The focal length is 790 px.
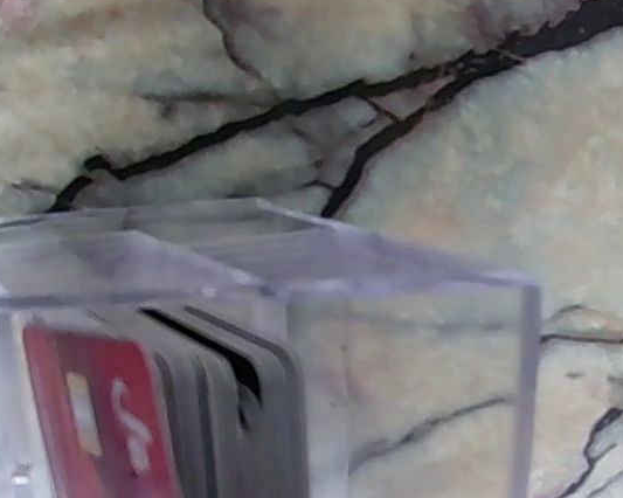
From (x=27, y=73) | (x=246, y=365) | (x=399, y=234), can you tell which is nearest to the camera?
(x=246, y=365)

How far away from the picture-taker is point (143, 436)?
85mm

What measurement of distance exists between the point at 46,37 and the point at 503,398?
0.123 metres

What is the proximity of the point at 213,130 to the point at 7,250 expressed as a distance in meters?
0.044

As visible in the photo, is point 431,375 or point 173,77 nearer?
point 173,77

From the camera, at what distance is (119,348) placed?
0.086 meters

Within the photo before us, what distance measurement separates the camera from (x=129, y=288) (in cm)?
10.9

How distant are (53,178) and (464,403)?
0.325 ft

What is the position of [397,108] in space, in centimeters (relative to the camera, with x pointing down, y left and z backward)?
(-2.8, -1.7, -15.4)

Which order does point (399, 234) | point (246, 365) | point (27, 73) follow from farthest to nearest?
point (399, 234), point (27, 73), point (246, 365)

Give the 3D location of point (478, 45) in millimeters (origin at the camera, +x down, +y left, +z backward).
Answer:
(-42, -34, -156)

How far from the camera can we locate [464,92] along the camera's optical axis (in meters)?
0.157

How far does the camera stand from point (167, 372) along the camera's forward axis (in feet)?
0.264

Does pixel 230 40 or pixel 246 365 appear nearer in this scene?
pixel 246 365

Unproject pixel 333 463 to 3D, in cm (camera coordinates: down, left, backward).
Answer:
(4.6, -0.5, -16.5)

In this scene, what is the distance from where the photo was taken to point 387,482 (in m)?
0.169

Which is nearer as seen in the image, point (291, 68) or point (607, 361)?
point (291, 68)

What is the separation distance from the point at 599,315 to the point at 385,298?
54 mm

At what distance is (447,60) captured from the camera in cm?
15.5

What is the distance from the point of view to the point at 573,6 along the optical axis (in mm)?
159

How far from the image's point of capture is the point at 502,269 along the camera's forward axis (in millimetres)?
167

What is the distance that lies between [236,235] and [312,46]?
0.128ft

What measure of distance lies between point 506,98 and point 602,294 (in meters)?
0.052
